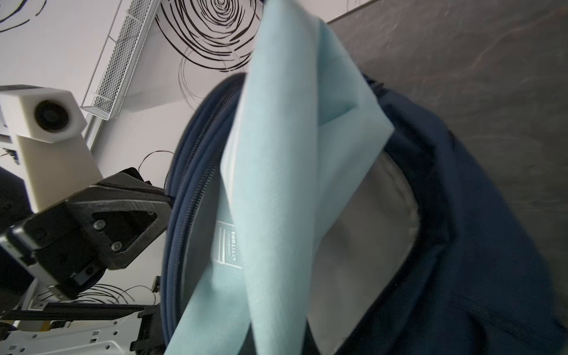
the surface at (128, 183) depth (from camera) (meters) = 0.158
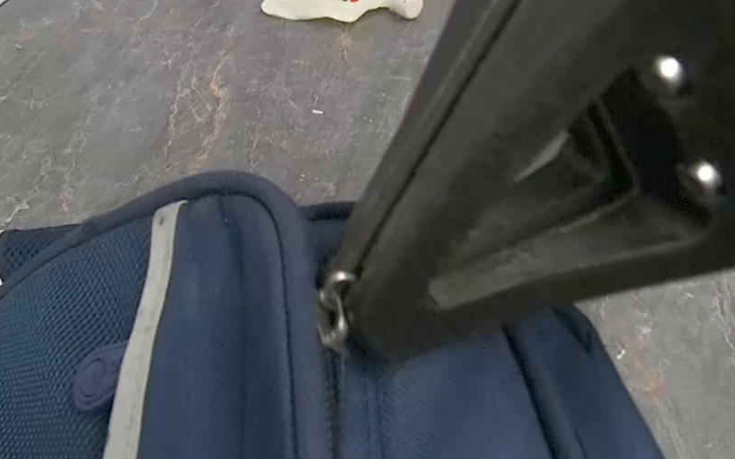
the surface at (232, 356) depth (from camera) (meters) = 0.129
